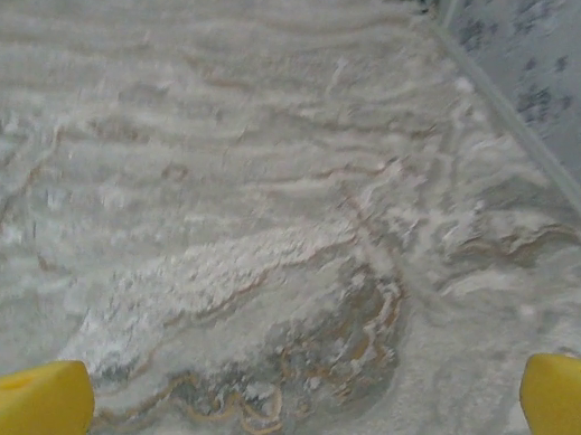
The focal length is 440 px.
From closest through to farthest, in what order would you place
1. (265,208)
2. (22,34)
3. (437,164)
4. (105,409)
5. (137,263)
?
1. (105,409)
2. (137,263)
3. (265,208)
4. (437,164)
5. (22,34)

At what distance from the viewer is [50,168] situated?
247mm

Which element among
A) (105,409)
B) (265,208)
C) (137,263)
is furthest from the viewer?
(265,208)

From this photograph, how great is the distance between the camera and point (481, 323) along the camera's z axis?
21.0cm

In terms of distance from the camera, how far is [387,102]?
0.315 m

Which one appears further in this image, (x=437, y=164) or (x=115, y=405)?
(x=437, y=164)

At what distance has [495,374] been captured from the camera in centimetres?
19.5

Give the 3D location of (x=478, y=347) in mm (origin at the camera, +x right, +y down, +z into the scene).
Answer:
(89, 61, 203)

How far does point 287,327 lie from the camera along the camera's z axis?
20.1 centimetres

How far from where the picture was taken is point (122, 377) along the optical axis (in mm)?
181

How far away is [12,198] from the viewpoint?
23.2 centimetres

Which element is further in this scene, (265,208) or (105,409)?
(265,208)

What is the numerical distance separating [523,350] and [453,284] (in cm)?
4.3

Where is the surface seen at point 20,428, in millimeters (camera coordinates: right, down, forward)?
(-45, 35, 74)

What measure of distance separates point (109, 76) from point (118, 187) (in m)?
0.104

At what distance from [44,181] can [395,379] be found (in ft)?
0.683

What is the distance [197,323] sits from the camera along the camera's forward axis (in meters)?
0.198

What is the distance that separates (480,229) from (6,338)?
24.1 cm

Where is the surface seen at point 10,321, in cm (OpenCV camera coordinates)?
(-12.1, 4.5, 19.1)

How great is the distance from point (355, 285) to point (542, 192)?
0.482 feet

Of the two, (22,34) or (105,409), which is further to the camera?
(22,34)

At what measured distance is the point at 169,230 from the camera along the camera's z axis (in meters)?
0.228

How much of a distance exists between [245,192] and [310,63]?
0.469ft
